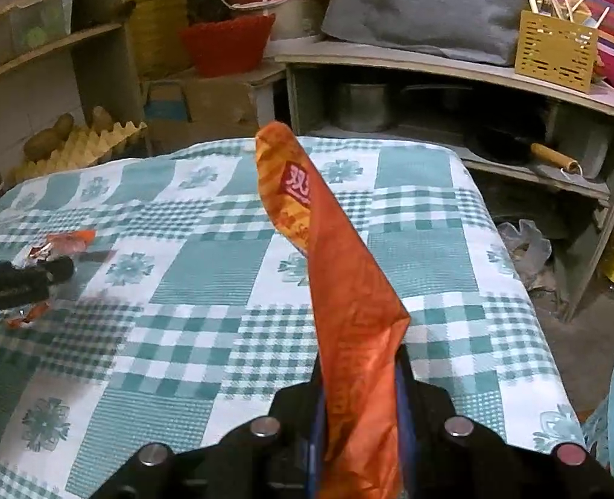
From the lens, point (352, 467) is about 0.088 meters away.
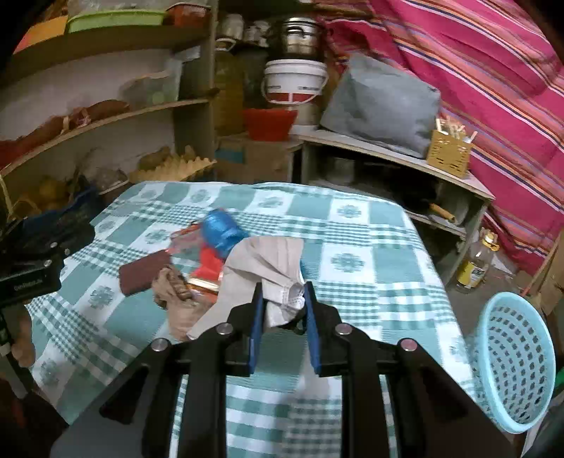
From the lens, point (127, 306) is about 0.214 meters away.
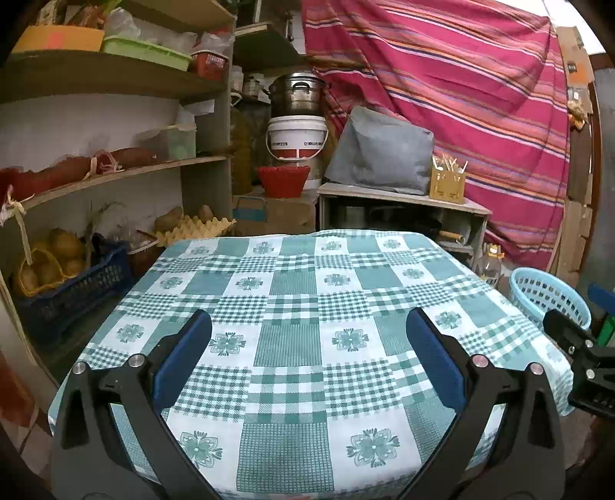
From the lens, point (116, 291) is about 0.434 meters away.
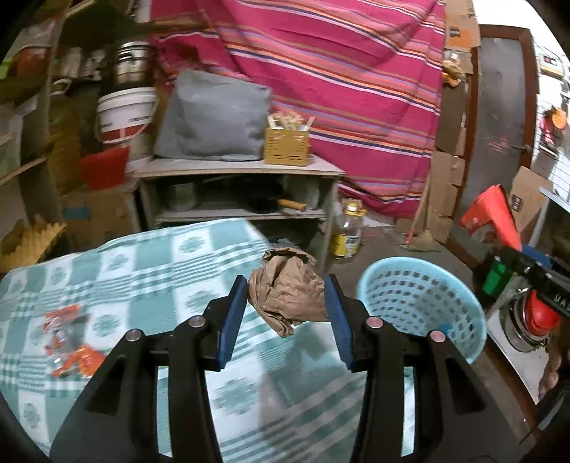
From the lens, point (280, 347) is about 0.233 meters away.
